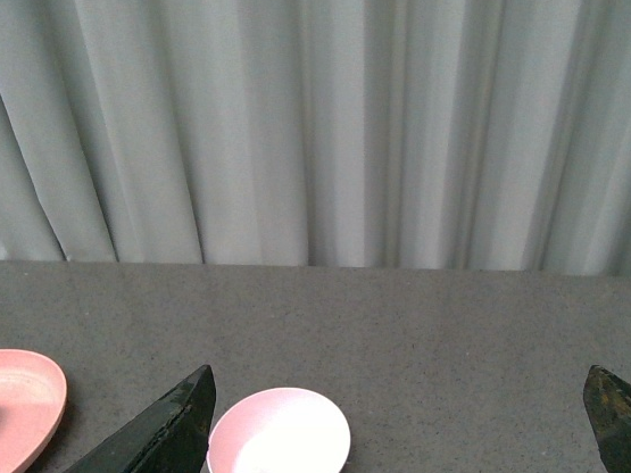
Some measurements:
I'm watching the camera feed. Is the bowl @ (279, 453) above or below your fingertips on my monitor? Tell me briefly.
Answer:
In the image, the bowl @ (279, 453) is below the fingertips.
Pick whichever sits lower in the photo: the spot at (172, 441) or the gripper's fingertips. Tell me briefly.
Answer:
In the photo, the spot at (172, 441) appears lower than the gripper's fingertips.
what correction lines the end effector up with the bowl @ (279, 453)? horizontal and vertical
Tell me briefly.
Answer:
3.1 in left and 11.5 in down.
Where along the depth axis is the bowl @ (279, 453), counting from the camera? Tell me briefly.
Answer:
That's 17.0 in.
